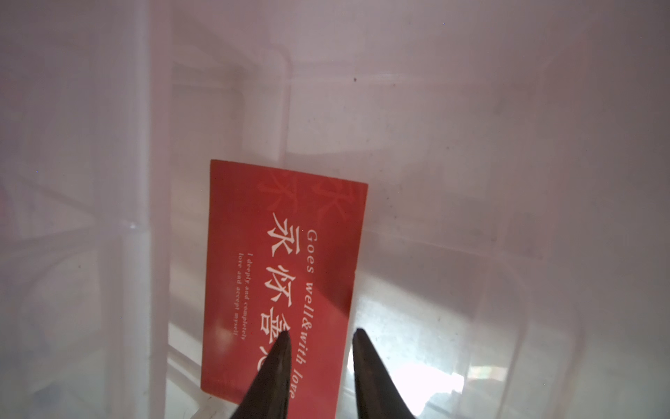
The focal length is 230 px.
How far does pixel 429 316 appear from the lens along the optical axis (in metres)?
0.112

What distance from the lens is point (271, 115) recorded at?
132 millimetres

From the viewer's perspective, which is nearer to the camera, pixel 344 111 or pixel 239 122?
pixel 344 111

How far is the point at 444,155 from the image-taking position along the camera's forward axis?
3.97 inches

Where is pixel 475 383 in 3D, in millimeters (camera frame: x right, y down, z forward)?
(69, 74, 107)

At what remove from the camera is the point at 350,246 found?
4.50 inches

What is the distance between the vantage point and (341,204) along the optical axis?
113mm

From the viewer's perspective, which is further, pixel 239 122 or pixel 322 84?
pixel 239 122

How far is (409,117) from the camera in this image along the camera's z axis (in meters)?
0.104

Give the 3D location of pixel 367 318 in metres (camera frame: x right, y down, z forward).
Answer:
(0.023, 0.054, 0.124)

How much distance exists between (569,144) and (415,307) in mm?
85

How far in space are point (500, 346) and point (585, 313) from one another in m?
0.032

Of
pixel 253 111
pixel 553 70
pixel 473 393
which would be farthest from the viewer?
pixel 253 111

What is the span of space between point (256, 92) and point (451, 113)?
0.102 m

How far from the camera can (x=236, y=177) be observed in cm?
12.7

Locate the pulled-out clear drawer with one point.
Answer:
(508,181)

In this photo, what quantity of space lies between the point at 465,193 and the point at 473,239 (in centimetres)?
1.8

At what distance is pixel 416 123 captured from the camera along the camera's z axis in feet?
0.340
